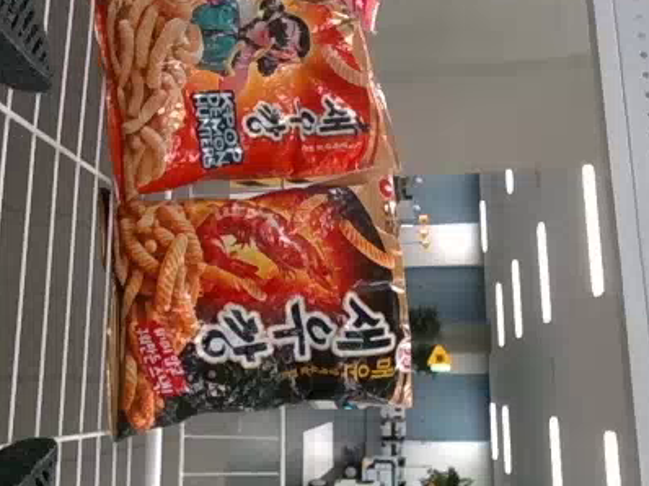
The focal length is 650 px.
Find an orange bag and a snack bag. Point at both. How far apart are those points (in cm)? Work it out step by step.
Orange bag: at (238, 79), depth: about 44.3 cm
Snack bag: at (264, 302), depth: about 42.4 cm
Offset in the image plane: about 15.4 cm
Depth offset = 44.3 - 42.4 = 1.9 cm
Distance = sqrt(offset in the image plane^2 + depth offset^2) = sqrt(15.4^2 + 1.9^2) = 15.5 cm
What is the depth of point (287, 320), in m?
0.43
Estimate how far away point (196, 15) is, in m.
0.43
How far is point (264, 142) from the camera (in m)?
0.46
